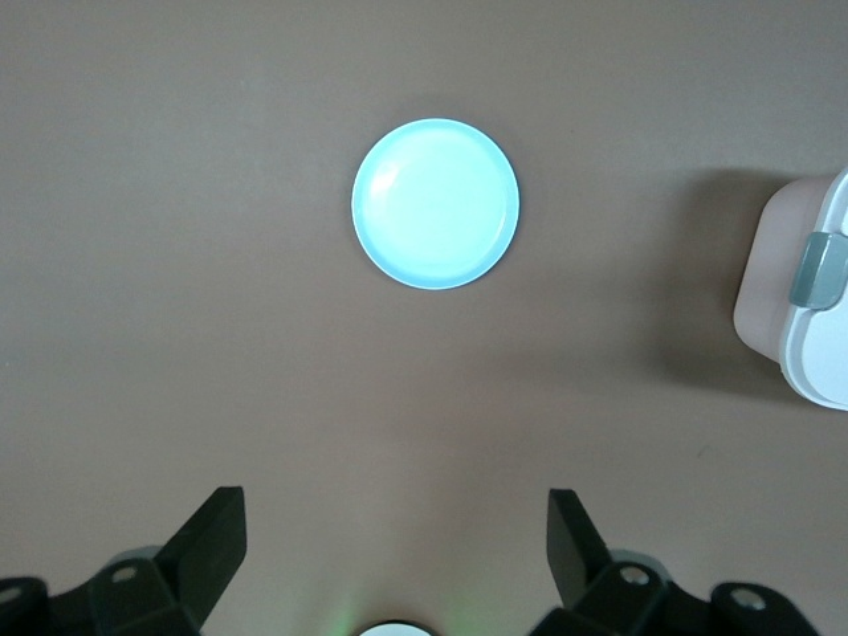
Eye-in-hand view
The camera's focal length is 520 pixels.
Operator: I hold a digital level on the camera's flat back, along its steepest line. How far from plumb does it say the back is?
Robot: 79°
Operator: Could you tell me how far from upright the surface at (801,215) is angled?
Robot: 8°
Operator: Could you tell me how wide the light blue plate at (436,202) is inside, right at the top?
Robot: 0.17 meters
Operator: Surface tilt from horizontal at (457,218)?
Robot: 1°
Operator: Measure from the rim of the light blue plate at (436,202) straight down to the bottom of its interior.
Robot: 0.01 meters
